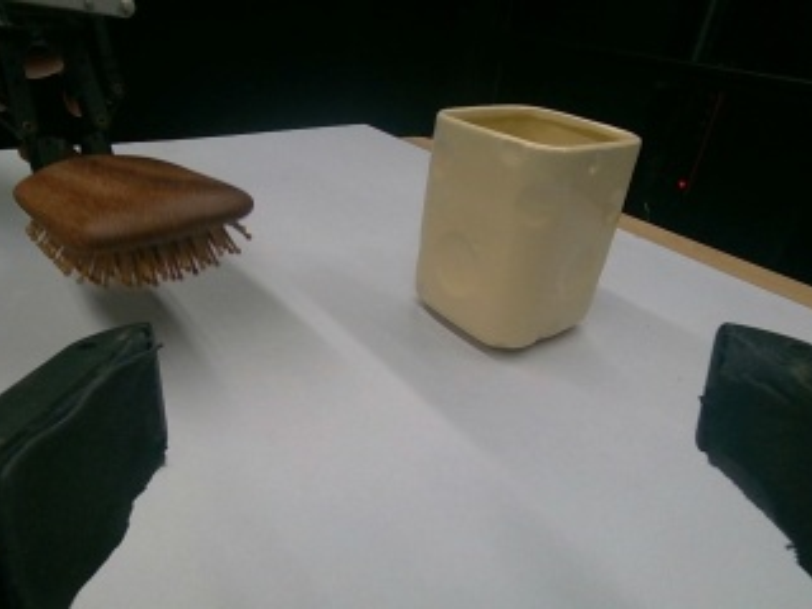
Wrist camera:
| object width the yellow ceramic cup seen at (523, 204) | 3.8 in |
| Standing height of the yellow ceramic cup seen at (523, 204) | 4.4 in |
